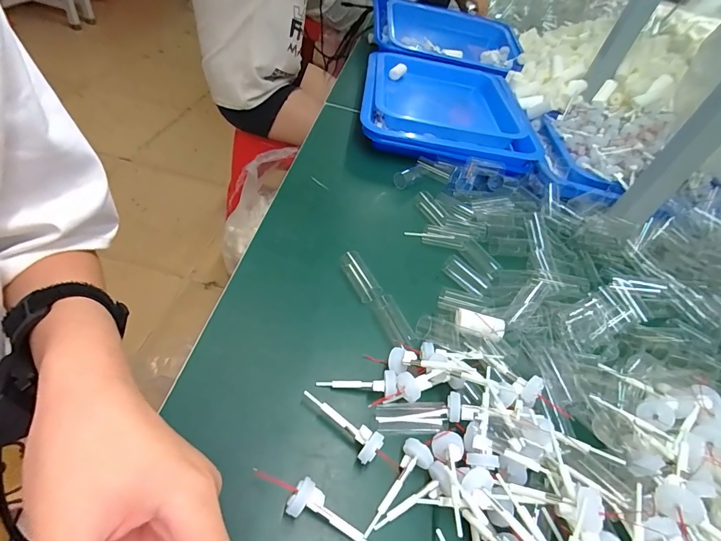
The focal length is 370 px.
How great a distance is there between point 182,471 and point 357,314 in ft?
0.625

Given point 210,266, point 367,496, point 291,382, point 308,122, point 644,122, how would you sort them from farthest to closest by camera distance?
point 210,266
point 308,122
point 644,122
point 291,382
point 367,496

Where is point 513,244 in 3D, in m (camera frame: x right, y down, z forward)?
(0.176, -0.030, 0.427)

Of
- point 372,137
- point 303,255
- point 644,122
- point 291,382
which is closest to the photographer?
point 291,382

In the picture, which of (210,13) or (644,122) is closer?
(644,122)

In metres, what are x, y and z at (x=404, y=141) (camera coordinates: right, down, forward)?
(0.059, -0.174, 0.503)

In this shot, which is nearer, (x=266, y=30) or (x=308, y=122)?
(x=266, y=30)

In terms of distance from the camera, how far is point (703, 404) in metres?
0.268

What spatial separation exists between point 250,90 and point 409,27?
424mm

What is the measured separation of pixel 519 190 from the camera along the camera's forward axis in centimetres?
50.4

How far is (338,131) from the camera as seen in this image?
22.36 inches

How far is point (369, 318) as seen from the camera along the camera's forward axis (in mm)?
327

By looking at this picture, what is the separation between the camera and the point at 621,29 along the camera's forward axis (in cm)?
67.0

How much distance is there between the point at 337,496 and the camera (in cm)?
23.4

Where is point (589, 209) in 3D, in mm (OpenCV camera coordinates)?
(297, -79, 483)

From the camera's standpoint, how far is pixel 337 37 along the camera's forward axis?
1.673m

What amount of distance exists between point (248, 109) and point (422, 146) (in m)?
0.685

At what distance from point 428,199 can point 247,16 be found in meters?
0.740

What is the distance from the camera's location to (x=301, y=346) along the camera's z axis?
0.986 ft

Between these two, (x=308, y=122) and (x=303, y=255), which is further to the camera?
(x=308, y=122)

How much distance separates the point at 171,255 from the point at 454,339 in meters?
1.220

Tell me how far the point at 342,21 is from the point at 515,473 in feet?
5.840

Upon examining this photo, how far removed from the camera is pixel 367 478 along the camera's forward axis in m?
0.243
